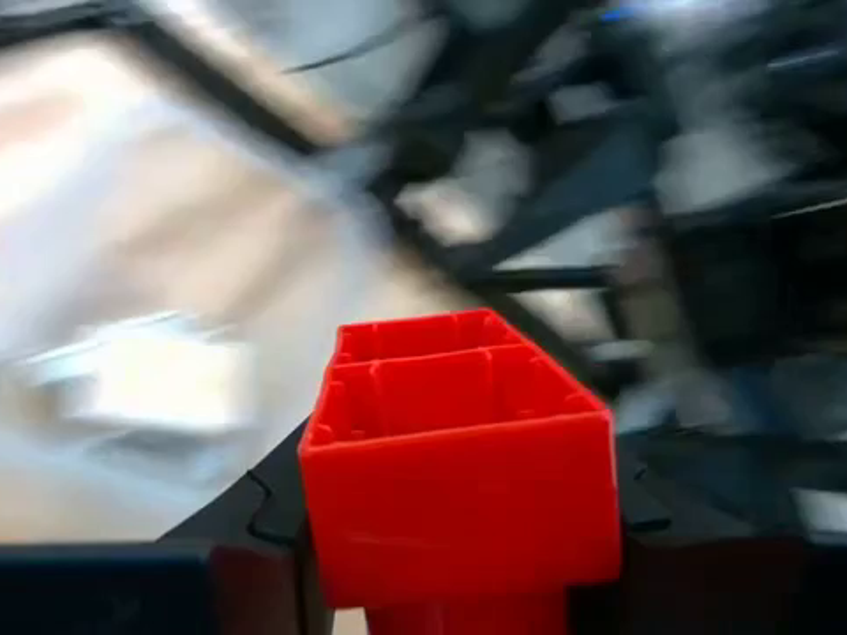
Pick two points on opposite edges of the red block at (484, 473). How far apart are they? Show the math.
Actual span: about 3.3 cm
Opposite edges: (303, 485), (615, 465)
Span in pixels = sqrt((615 - 303)^2 + (485 - 465)^2) = 313 px
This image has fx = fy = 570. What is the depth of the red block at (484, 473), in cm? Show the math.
Distance = focal length * actual span / span in pixels = 570 * 3.3 / 313 = 6.0 cm
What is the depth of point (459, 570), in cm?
6.2
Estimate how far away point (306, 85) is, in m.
0.815
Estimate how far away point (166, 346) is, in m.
0.376
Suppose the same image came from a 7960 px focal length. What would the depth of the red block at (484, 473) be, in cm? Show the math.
Distance = focal length * actual span / span in pixels = 7960 * 3.3 / 313 = 83.9 cm
